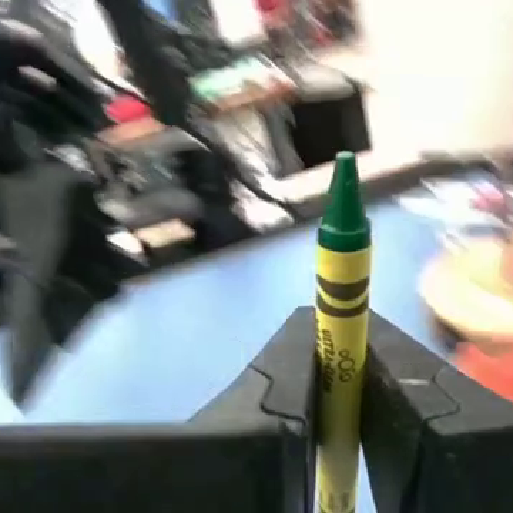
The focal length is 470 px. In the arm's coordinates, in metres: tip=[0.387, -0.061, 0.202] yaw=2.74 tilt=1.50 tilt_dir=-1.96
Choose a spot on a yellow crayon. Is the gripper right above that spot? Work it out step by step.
Yellow crayon: at (345, 232)
Spot straight below the gripper: below the picture
Gap right in the picture: about 0.008 m
Gap up in the picture: about -0.027 m (measured parallel to the ground, though from here the point appears above the landing spot)
Picture right, in the arm's axes = (cos(yaw), sin(yaw)) = (cos(2.74), sin(2.74)) = (-0.920, 0.391)
Picture up, in the arm's axes = (-sin(yaw), cos(yaw)) = (-0.391, -0.920)
Move = gap right * picture right + gap up * picture up = 0.008 * (-0.920, 0.391) + (-0.027) * (-0.391, -0.920) = (0.003, 0.028) m
Goal = tip + move = (0.387, -0.061) + (0.003, 0.028) = (0.390, -0.033) m
Distance to move = sqrt(0.003^2 + 0.028^2) = 0.028 m
Lined up (within 0.02 m)? 0.028 >= 0.02, so no
